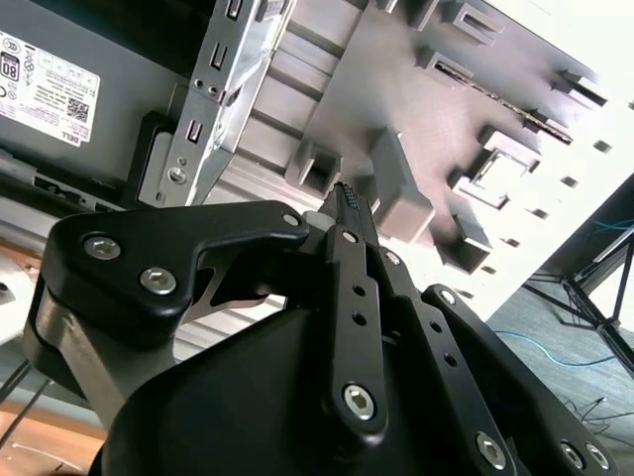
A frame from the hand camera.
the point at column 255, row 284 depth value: 117 mm
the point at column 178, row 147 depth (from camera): 196 mm
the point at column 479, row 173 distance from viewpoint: 357 mm
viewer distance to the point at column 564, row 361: 1689 mm
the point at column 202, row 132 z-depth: 191 mm
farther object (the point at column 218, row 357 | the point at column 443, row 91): the point at column 443, row 91
